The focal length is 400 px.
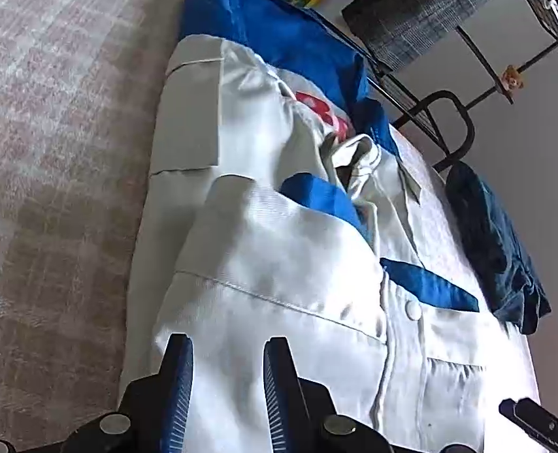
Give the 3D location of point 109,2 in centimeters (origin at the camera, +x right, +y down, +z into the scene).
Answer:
(-15.0, -21.2, 31.1)

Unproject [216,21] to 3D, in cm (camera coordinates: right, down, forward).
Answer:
(-5.2, -18.9, 33.3)

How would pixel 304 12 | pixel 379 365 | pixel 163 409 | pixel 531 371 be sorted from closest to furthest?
1. pixel 163 409
2. pixel 379 365
3. pixel 304 12
4. pixel 531 371

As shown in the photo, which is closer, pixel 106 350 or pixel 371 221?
pixel 106 350

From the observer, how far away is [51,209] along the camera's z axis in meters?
0.183

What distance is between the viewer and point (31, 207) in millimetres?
176

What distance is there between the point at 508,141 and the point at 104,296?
5.778ft

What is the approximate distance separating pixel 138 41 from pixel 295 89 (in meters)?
0.173

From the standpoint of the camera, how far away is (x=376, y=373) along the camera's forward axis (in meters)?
0.229

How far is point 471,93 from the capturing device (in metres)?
1.326

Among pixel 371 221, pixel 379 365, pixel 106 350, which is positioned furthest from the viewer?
pixel 371 221

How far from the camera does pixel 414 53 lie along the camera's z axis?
3.157 feet

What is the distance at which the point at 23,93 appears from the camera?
205 mm

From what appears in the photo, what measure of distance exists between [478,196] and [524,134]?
1132 mm

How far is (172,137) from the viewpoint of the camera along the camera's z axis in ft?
0.764

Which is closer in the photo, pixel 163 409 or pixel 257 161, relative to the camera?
pixel 163 409

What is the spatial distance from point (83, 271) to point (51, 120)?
10.1 centimetres

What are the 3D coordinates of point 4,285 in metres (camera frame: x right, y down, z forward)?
(-0.122, 0.026, 0.149)

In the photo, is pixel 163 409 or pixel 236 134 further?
pixel 236 134

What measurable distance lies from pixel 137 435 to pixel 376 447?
5.1 centimetres

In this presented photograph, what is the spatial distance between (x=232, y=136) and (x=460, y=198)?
21.23 inches

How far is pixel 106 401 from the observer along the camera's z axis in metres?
0.154

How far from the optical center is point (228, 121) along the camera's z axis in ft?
0.815
